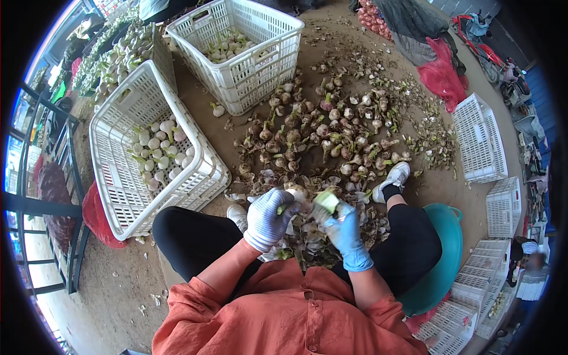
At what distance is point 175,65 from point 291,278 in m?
1.338

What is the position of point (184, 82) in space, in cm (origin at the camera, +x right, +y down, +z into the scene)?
(-60.3, -61.0, 85.0)

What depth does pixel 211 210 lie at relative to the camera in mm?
753

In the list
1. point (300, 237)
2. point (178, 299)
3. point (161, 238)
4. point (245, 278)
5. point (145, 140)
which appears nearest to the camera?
point (178, 299)

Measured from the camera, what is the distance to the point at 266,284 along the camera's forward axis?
0.380 metres

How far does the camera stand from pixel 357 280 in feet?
1.049

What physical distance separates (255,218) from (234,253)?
0.083 metres

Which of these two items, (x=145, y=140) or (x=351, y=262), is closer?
(x=351, y=262)

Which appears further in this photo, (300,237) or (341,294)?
(300,237)

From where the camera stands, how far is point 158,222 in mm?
322

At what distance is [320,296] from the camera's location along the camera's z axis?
0.313 metres

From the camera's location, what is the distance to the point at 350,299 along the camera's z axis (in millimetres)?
347

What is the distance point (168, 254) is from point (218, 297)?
0.505 ft

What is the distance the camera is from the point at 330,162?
0.800 meters

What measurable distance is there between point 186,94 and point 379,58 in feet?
4.271

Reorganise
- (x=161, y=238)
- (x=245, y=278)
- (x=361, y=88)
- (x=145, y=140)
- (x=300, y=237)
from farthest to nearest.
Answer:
(x=361, y=88)
(x=145, y=140)
(x=300, y=237)
(x=245, y=278)
(x=161, y=238)

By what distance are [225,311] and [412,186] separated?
0.971 meters

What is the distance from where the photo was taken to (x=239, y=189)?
30.25 inches

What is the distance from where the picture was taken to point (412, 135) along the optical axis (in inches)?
33.01

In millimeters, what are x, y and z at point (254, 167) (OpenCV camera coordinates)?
(-134, -70, 793)

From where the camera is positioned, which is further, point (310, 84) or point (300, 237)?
point (310, 84)

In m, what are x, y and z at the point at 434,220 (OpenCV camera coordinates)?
(0.533, 0.132, 0.475)

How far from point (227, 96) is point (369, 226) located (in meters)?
0.826
